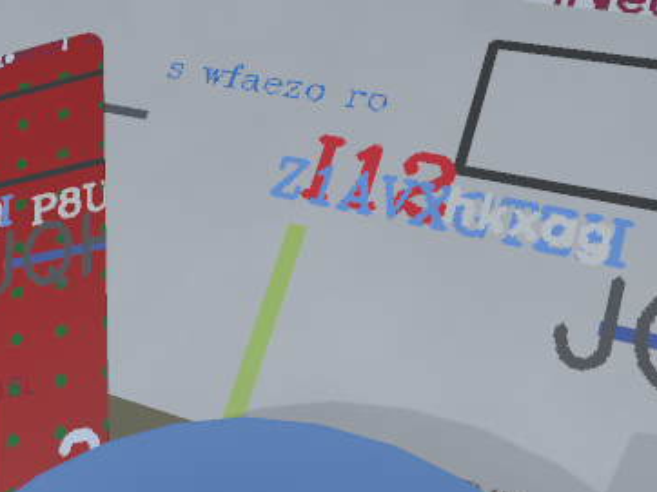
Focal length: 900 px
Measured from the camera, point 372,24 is 29.9 cm away.
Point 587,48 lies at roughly 27.7 cm from the camera.
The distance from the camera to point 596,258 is 25.4 cm.
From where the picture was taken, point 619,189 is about 25.9 cm away.
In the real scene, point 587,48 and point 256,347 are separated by 13.7 cm, point to point.
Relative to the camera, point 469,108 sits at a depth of 27.9 cm.
